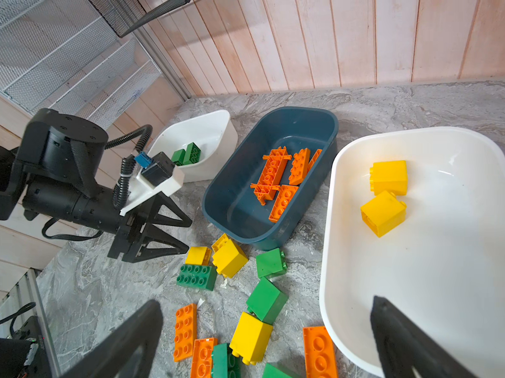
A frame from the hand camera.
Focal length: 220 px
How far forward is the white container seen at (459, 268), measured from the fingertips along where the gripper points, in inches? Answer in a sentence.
The white container seen at (459, 268) lies ahead of the gripper tips, along the gripper axis, by 4.1 inches.
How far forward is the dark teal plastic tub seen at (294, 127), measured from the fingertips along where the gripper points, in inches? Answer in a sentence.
The dark teal plastic tub lies ahead of the gripper tips, along the gripper axis, by 14.4 inches.
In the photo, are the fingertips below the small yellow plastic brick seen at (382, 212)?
Yep.
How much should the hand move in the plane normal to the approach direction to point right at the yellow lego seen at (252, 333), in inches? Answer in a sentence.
The in-plane displacement from the gripper axis to the yellow lego seen at (252, 333) amounts to 0.5 inches to the left and 6.7 inches down.
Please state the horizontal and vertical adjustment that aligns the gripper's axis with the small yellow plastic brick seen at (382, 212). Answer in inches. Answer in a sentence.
To center the small yellow plastic brick seen at (382, 212) on the tool axis, the gripper moves 5.8 inches to the right and 2.2 inches down.
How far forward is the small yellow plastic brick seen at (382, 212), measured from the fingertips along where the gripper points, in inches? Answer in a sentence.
The small yellow plastic brick seen at (382, 212) lies ahead of the gripper tips, along the gripper axis, by 6.2 inches.
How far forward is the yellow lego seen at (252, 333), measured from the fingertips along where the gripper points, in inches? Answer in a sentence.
The yellow lego seen at (252, 333) lies ahead of the gripper tips, along the gripper axis, by 3.6 inches.
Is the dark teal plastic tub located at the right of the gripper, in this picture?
Yep.
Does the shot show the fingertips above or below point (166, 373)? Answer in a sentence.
In the shot, the fingertips are above point (166, 373).
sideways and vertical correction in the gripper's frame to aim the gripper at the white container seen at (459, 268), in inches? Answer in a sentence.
The alignment correction needed for the white container seen at (459, 268) in the gripper's own frame is 8.2 inches to the right and 3.4 inches down.
